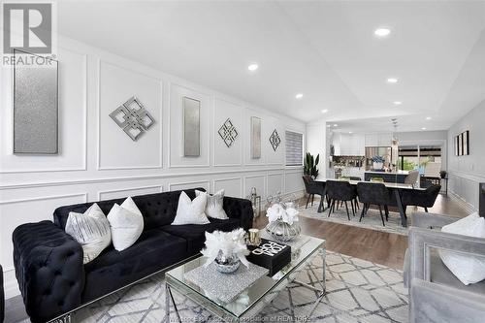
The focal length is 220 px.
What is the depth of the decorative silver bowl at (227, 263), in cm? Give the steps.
Endpoints: (214, 261), (240, 261)
True span ≈ 18.3 cm
Span in the image = 240 - 214 = 26 px
Depth = focal length * true span / span in the image = 220 * 18.3 / 26 = 154.8 cm
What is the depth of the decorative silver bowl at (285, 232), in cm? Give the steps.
Endpoints: (265, 228), (300, 231)
True span ≈ 34.5 cm
Span in the image = sqrt((300 - 265)^2 + (231 - 228)^2) = 35 px
Depth = focal length * true span / span in the image = 220 * 34.5 / 35 = 216.9 cm
